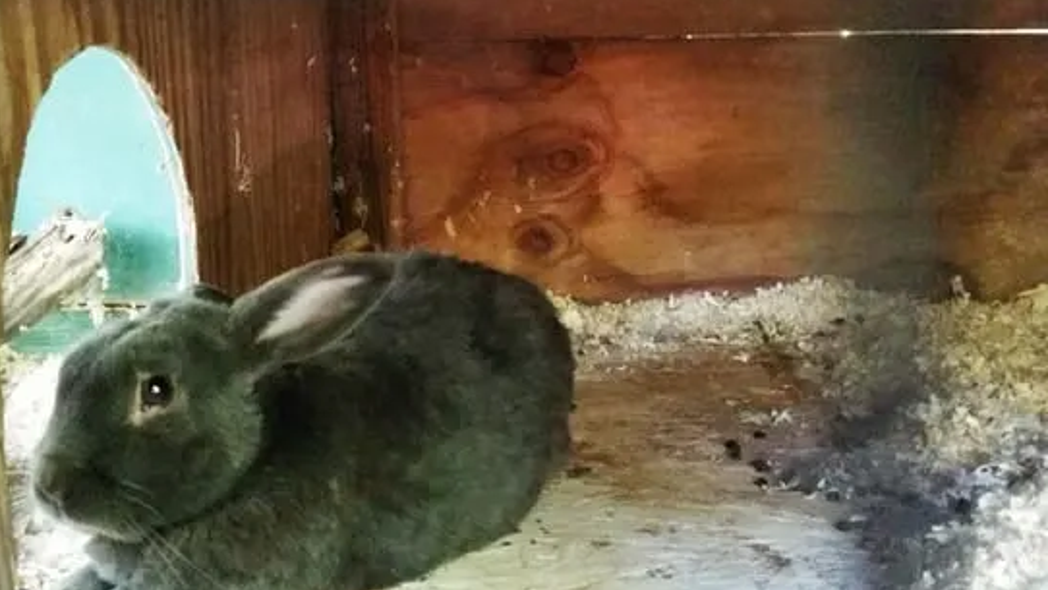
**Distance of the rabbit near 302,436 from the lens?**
Roughly 142.5 cm.

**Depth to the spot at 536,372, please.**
Roughly 155.4 cm.

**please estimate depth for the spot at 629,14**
Roughly 191.9 cm.

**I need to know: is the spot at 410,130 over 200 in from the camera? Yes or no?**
No.

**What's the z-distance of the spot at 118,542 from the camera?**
Roughly 139.6 cm.

